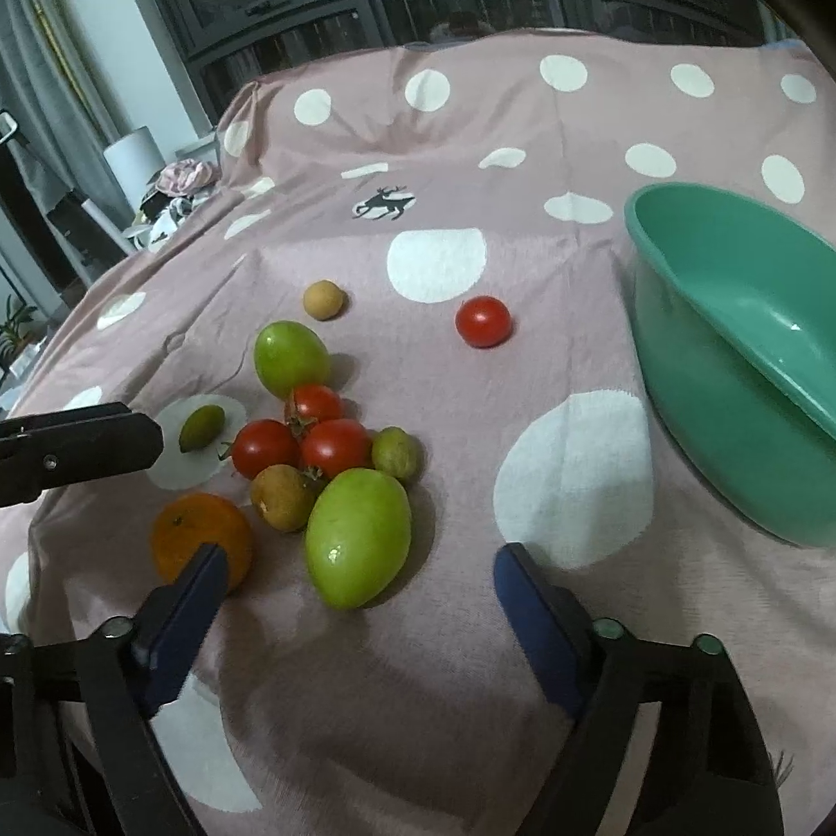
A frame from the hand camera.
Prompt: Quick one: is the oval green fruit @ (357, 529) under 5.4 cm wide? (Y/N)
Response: Y.

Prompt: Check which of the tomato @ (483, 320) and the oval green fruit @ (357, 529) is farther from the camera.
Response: The tomato.

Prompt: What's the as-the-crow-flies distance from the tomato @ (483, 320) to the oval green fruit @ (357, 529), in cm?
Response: 12.8 cm.

